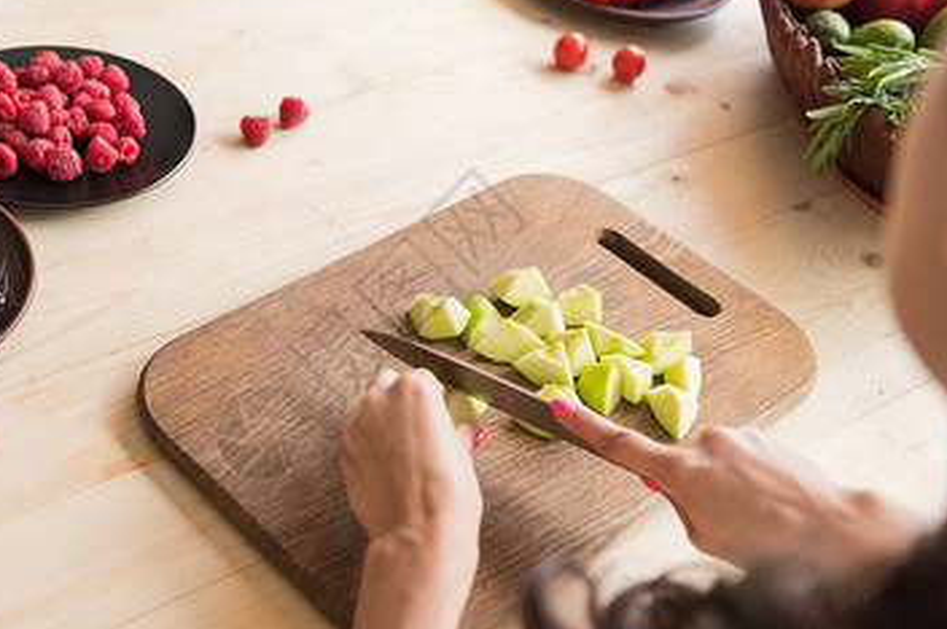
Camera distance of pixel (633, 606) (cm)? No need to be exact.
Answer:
Pixel (633, 606) sits about 84 cm away.
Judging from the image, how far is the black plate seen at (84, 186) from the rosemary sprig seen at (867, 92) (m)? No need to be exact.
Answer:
Around 0.56 m, point to point.
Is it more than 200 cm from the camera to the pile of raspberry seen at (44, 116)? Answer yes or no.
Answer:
no
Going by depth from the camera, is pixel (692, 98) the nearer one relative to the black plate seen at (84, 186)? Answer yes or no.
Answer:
no
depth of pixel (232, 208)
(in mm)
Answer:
Roughly 1221 mm.
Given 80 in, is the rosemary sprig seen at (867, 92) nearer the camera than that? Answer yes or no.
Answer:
yes
